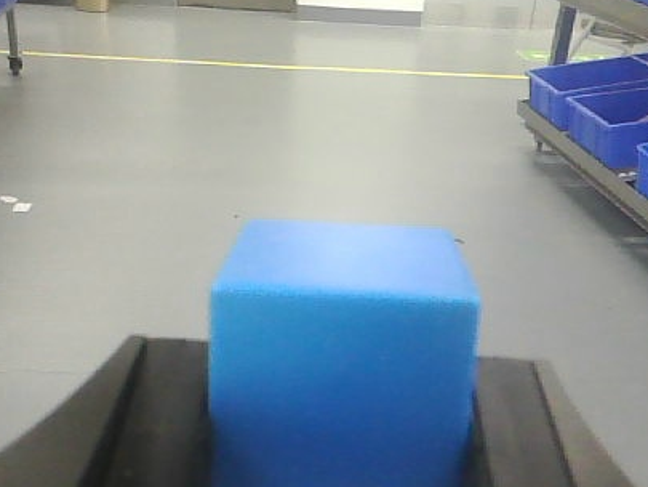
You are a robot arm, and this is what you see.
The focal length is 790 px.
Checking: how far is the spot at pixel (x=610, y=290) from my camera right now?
90 inches
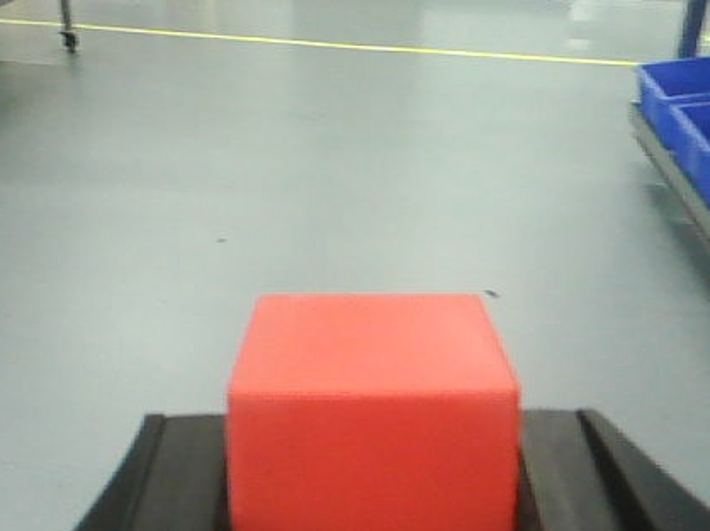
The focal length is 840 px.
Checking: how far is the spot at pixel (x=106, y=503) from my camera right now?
4 inches
